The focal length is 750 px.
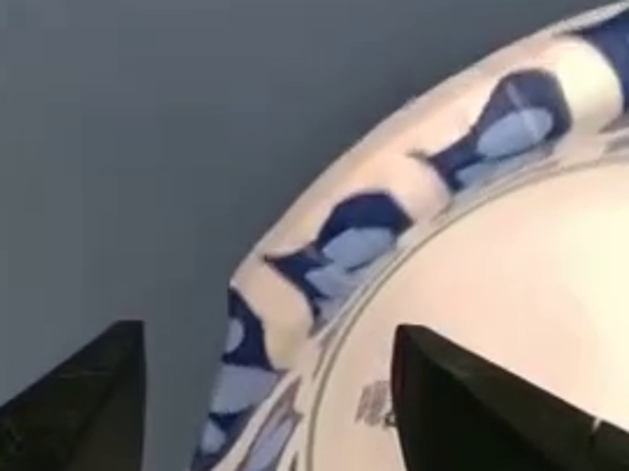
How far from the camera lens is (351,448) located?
0.448 feet

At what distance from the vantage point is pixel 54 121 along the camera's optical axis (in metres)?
0.137

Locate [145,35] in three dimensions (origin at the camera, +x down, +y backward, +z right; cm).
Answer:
(-3.7, -13.4, -3.1)

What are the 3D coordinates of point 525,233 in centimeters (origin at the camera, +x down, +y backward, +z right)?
(0.0, -13.6, 3.6)

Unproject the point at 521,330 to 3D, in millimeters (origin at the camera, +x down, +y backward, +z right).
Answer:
(17, -142, 36)

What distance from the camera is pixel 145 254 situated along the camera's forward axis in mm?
146

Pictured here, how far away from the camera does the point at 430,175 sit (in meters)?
0.096

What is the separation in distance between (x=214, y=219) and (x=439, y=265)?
4.3 centimetres

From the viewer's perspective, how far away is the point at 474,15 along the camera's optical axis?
141 mm

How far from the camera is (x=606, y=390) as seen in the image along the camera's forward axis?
5.80 inches

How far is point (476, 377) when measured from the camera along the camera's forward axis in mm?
87

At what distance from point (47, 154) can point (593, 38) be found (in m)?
0.095

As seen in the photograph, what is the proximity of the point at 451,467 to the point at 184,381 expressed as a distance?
8.0 centimetres

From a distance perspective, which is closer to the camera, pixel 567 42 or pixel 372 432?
pixel 567 42

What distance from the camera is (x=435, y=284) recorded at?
0.136 metres

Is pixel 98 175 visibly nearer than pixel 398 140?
No

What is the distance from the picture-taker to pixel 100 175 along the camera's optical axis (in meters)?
0.141

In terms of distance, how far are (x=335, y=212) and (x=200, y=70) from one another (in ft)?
0.181

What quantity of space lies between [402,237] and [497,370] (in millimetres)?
20
